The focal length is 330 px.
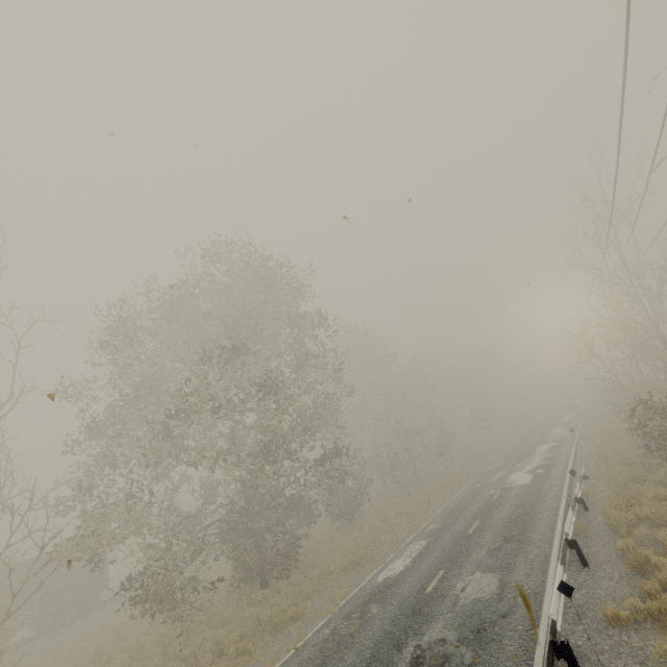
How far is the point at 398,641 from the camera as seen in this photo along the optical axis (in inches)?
343

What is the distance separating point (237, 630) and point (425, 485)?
76.5 feet

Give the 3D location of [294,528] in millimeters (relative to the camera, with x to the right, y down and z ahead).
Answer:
(-2448, 12241, 20891)

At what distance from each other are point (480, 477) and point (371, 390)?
1725 centimetres

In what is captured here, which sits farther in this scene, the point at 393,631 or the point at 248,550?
the point at 248,550

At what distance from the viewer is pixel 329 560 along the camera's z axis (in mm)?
19000

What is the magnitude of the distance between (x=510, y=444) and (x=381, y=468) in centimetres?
1862

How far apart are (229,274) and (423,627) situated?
1778 centimetres

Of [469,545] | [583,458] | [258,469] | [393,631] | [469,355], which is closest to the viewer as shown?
[393,631]

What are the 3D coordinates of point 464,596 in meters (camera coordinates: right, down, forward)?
(3.85, 7.74, 9.81)

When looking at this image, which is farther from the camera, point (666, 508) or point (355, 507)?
point (355, 507)

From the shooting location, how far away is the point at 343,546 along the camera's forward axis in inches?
771

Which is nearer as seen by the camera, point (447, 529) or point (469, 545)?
point (469, 545)

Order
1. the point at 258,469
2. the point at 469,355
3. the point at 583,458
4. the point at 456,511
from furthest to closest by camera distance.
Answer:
1. the point at 469,355
2. the point at 583,458
3. the point at 456,511
4. the point at 258,469

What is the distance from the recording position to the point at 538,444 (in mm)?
32031

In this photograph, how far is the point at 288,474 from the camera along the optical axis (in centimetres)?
1533

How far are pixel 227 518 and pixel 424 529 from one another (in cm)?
1045

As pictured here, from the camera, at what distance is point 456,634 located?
8.25 meters

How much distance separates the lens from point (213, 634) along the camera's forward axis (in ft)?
43.1

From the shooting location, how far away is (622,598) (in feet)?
25.9
